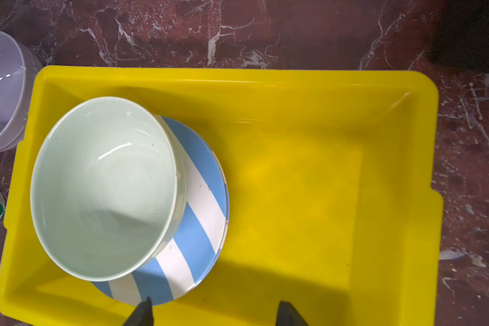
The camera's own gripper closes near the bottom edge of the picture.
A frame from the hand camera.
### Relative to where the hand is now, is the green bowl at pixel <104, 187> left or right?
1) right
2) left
2)

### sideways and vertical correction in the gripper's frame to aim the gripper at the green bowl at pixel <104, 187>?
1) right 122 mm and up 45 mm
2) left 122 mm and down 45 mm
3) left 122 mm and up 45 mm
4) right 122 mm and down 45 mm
2)

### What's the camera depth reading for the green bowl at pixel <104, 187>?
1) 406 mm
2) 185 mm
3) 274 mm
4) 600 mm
3)

